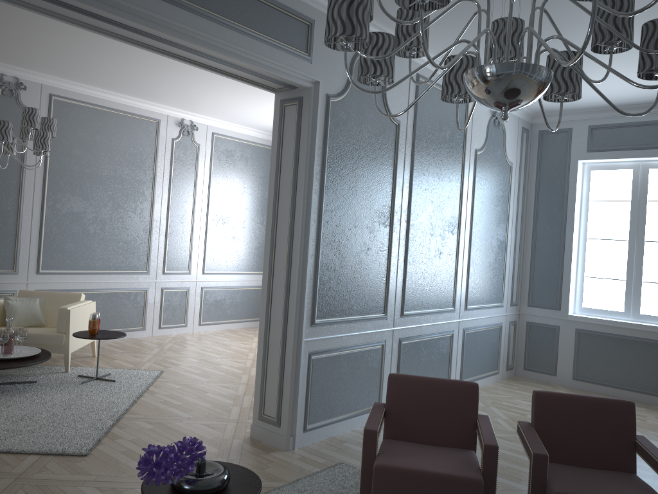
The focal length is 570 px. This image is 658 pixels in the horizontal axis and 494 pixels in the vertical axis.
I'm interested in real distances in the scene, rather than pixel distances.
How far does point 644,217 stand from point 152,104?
538 cm

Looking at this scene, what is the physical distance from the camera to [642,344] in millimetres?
5248

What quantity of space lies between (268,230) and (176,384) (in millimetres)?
1914

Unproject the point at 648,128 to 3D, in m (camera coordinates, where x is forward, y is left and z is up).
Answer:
(5.31, -2.97, 1.01)

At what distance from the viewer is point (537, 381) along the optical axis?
5810 mm

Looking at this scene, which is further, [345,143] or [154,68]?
[154,68]

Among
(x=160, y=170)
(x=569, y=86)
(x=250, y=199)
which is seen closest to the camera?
(x=569, y=86)

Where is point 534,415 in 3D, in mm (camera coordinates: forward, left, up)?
(2690, -969, -840)

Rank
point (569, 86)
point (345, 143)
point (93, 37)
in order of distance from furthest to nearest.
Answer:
point (93, 37) → point (345, 143) → point (569, 86)

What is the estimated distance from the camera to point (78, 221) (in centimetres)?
608

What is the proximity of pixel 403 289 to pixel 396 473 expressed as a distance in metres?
2.04

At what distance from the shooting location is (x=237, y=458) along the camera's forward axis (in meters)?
3.26

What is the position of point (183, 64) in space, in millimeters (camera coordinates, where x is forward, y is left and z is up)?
(5038, 1287, 1523)

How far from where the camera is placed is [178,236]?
23.1 ft

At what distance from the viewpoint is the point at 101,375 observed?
4832 mm

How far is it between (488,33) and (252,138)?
660 cm

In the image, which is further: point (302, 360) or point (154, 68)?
point (154, 68)

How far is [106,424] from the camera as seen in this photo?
3.64 metres

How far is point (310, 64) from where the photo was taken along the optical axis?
11.2 ft

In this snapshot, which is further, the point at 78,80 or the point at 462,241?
the point at 78,80

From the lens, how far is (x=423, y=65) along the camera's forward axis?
1517 mm

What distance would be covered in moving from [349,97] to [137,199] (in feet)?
12.3

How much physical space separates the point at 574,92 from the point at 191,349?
5.23 meters
